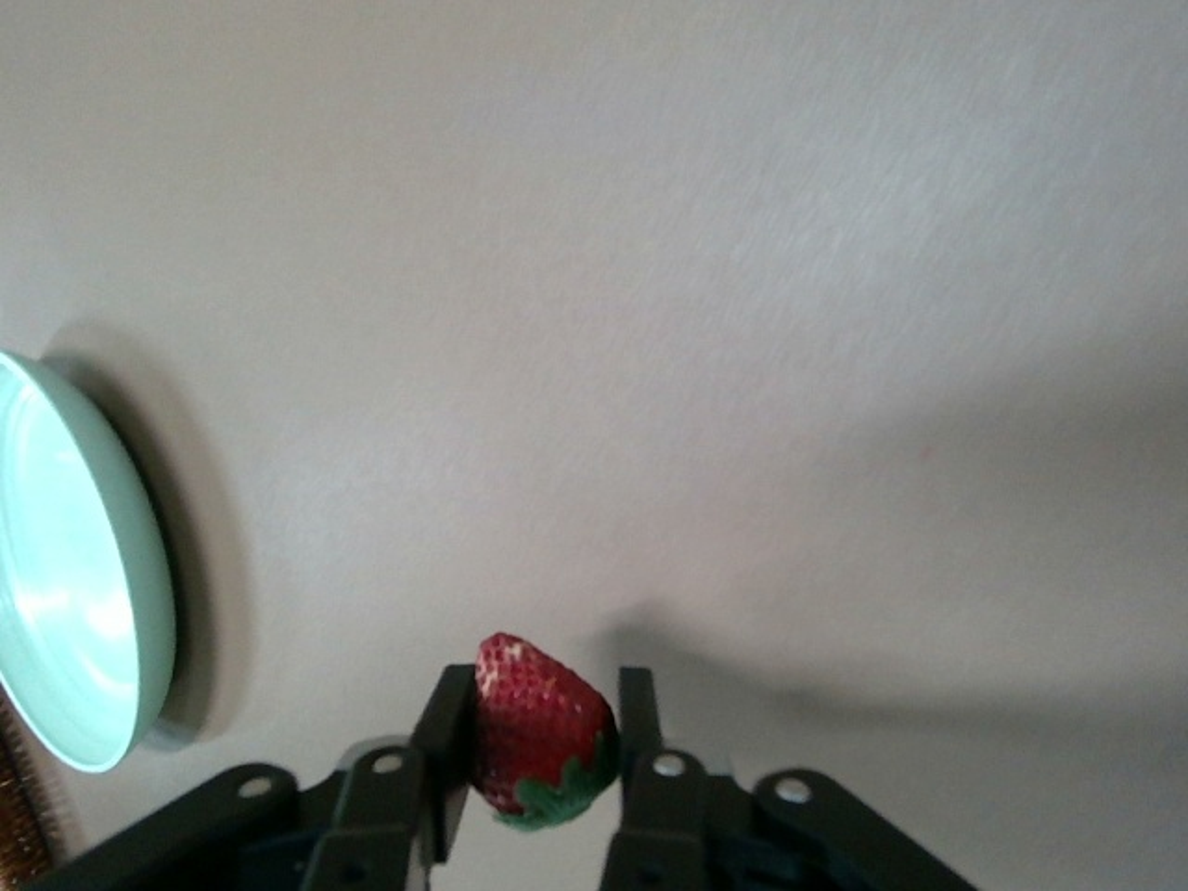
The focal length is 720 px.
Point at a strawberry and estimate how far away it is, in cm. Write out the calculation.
Location: (546, 752)
Opposite edges: (543, 827), (548, 656)
Size in the image = sqrt((548 - 543)**2 + (827 - 656)**2) = 171 px
Physical size ~ 3.1 cm
Distance = focal length * physical size / size in the image = 720 * 3.1 / 171 = 13.1 cm
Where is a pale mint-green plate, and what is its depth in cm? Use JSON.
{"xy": [88, 635], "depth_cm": 34.2}
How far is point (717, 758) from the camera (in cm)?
16.5
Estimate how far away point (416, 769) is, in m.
0.116
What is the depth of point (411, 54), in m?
0.181
